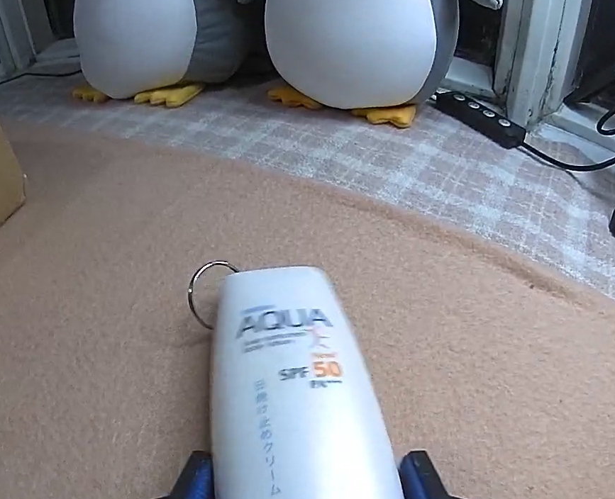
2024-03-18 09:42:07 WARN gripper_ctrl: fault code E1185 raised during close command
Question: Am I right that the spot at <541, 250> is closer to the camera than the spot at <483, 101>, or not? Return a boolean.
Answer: true

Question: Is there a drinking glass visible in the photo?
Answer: No, there is no drinking glass visible in the photo.

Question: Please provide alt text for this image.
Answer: A gripper holds a white bottle above a tan surface, with a metal ring beside it and two plush toys in the background.

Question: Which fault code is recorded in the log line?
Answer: Fault code E1185

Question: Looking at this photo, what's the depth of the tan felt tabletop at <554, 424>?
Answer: Somewhere near 0.121 m.

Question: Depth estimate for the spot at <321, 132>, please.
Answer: 0.267 m.

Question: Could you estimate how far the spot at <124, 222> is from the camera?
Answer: It's about 0.208 m away.

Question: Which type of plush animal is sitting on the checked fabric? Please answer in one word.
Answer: Penguins

